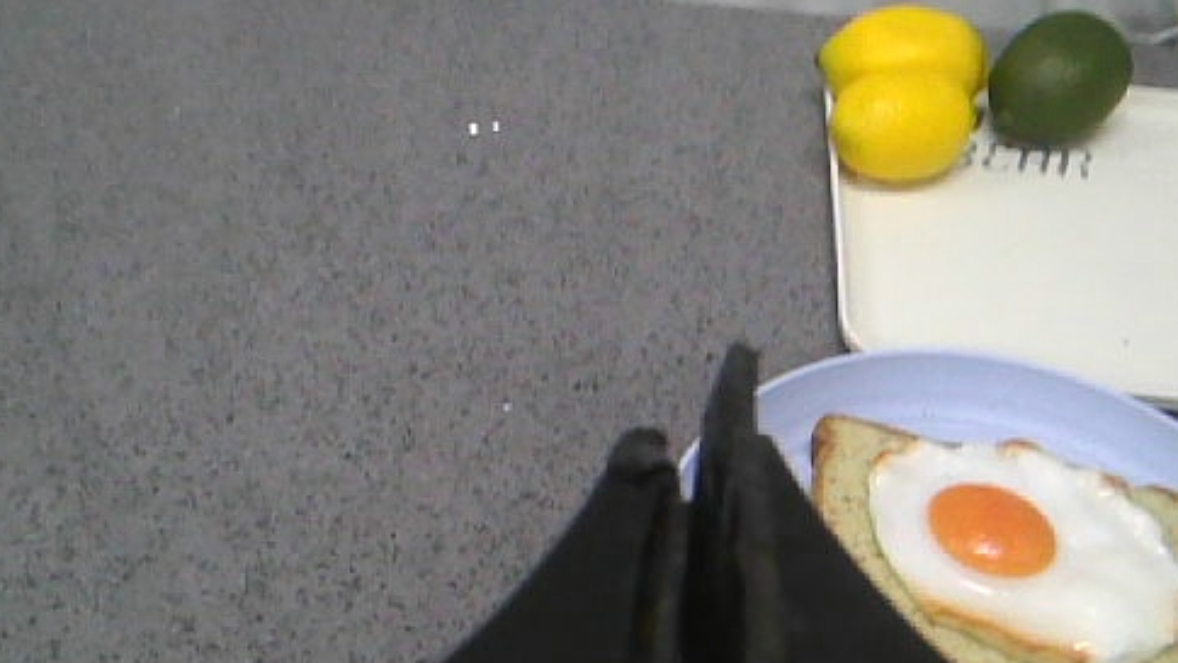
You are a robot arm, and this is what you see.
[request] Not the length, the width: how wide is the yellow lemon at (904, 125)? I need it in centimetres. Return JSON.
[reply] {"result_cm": 7.1}
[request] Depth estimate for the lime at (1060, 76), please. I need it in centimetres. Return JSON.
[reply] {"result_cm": 61.0}
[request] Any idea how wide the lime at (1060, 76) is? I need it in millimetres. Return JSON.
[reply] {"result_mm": 71}
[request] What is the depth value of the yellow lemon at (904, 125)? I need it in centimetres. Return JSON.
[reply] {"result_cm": 57.3}
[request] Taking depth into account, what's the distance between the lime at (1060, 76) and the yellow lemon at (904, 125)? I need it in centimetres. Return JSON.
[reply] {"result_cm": 9.7}
